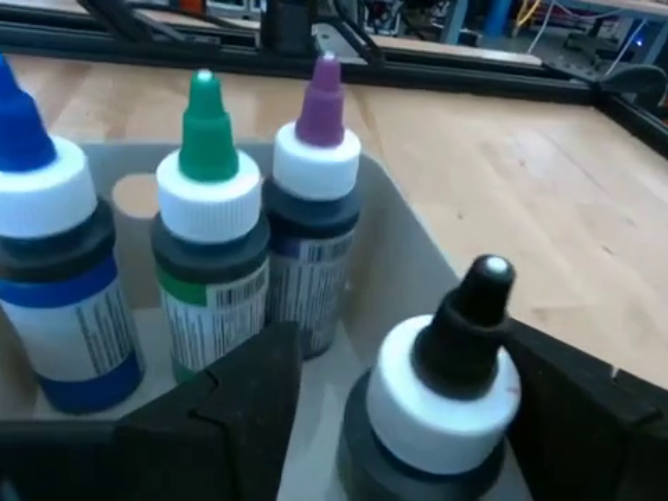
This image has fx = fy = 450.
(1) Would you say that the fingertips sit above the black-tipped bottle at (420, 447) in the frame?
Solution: yes
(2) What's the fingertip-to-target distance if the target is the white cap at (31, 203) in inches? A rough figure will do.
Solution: about 4 inches
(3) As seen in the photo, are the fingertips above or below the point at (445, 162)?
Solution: below
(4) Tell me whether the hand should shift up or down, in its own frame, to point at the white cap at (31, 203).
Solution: up
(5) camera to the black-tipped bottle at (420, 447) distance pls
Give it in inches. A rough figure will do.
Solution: about 3 inches
